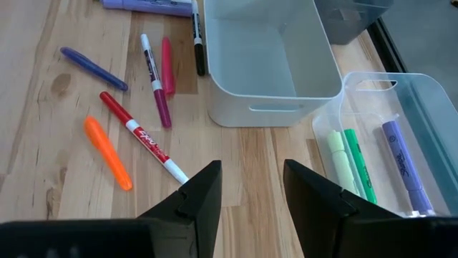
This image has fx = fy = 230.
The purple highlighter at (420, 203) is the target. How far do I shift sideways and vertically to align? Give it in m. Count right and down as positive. [0.212, 0.123]
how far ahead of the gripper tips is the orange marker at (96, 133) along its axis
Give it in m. 0.121
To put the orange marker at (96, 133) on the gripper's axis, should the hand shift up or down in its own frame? down
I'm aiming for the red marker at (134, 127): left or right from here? left
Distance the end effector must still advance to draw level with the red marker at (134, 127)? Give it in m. 0.133
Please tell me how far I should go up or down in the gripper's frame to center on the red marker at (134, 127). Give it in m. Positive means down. 0.028
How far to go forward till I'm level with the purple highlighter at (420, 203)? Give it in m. 0.132
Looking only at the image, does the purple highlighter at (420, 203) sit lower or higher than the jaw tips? lower
